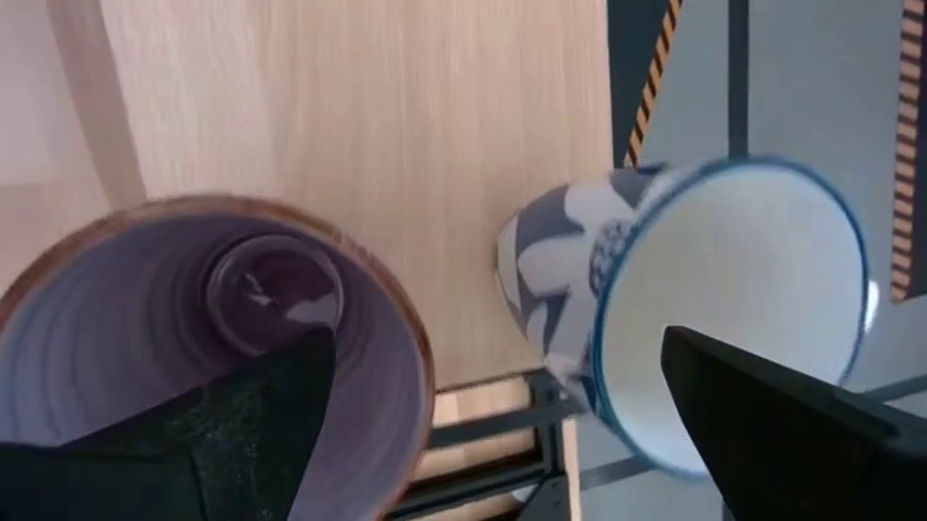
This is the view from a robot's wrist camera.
[request] Looking at the image, does the blue-patterned white mug at <695, 313> sit to the right of the end effector?
a) Yes
b) No
[reply] a
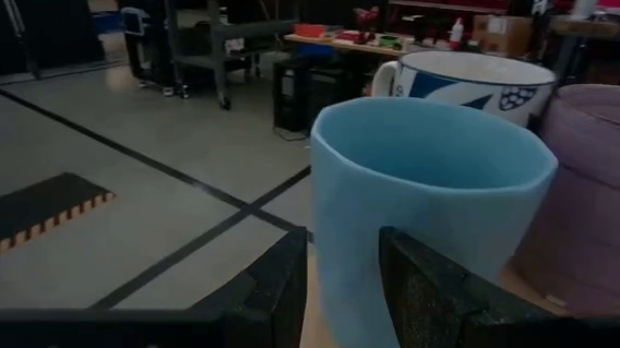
[request] Looking at the image, does the lilac mug at <609, 203> sit to the right of the end effector?
a) No
b) Yes
[reply] b
